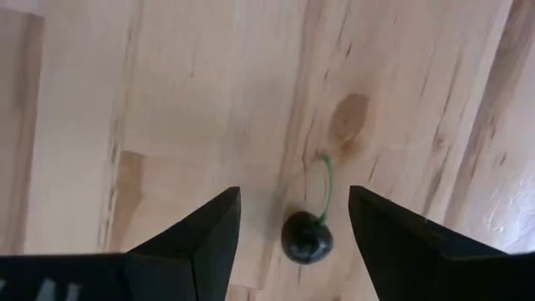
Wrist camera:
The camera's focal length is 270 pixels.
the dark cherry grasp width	3 cm
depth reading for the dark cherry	14 cm
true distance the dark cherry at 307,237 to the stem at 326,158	4 cm
